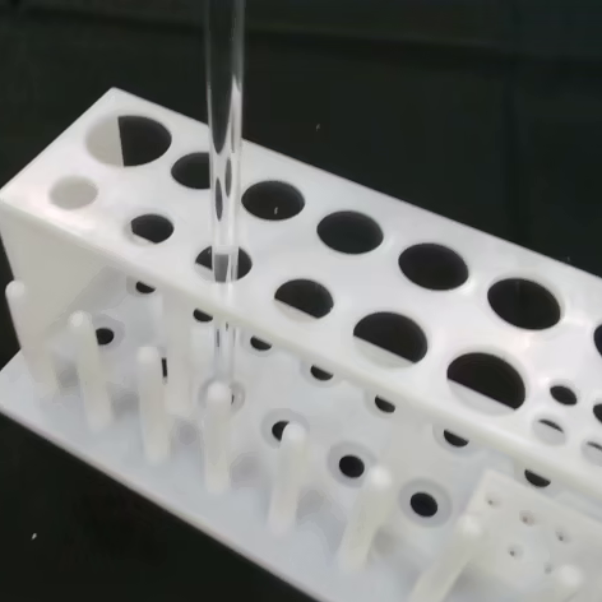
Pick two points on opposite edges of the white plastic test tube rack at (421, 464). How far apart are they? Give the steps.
True span ~ 13.3 cm
Opposite edges: (244, 555), (385, 195)
Span in the image = sqrt((385 - 244)**2 + (555 - 195)**2) = 387 px
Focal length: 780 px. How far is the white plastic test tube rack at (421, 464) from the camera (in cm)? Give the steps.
Distance from the camera = focal length * true span / span in the image = 780 * 13.3 / 387 = 26.8 cm
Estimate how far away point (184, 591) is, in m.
0.269
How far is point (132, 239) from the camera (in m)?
0.254
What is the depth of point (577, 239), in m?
0.370
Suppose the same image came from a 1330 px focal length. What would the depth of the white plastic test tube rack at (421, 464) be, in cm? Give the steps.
Distance from the camera = focal length * true span / span in the image = 1330 * 13.3 / 387 = 45.7 cm
